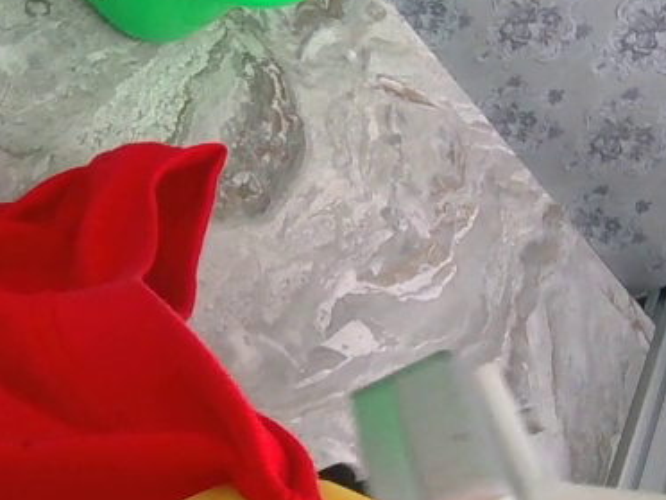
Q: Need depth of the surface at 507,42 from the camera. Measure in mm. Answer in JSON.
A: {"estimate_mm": 559}
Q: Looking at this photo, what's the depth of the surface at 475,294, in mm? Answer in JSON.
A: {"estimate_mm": 454}
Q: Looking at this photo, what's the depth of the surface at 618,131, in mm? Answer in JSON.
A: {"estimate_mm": 562}
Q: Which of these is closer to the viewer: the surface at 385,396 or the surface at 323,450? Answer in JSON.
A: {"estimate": "surface at 385,396"}
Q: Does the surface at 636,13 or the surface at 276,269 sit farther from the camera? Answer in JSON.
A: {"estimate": "surface at 636,13"}
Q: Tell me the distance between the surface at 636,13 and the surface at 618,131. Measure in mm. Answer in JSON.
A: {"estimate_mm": 92}
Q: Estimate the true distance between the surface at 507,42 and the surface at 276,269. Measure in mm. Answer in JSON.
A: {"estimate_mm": 304}
